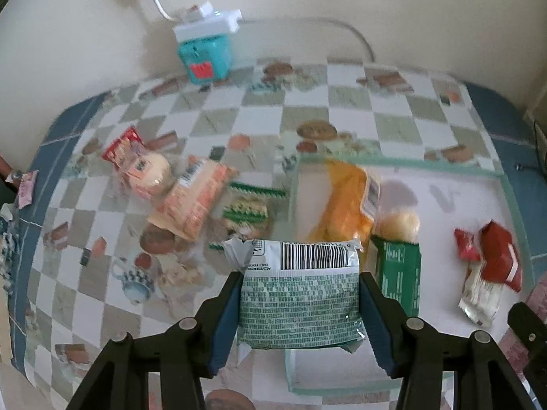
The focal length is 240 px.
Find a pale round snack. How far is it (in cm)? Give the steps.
Pixel: (399, 226)
Edges: (395, 240), (399, 210)
Size in pixels = sqrt((399 - 395)^2 + (240 - 210)^2) = 30 px
Real size: about 2.8 cm
Distance = focal length * real size / size in pixels = 240 * 2.8 / 30 = 22.4 cm
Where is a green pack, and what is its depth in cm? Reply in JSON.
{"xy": [397, 269], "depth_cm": 20.1}
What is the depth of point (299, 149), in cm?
29.6
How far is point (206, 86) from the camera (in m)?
0.37
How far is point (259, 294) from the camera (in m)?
0.10
